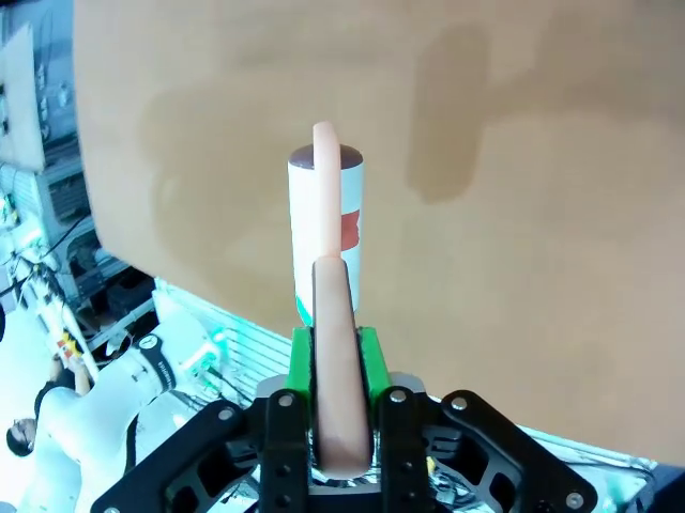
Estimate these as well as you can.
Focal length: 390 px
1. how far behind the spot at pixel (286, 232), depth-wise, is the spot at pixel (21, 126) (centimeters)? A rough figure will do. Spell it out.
seventy-four centimetres
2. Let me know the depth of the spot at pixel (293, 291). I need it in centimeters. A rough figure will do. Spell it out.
forty-seven centimetres
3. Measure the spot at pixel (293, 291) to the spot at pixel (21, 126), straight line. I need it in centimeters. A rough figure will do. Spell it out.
one hundred sixty-three centimetres
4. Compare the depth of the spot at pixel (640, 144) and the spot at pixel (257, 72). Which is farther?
the spot at pixel (257, 72)
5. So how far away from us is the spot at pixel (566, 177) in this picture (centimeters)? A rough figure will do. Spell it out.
twenty-six centimetres
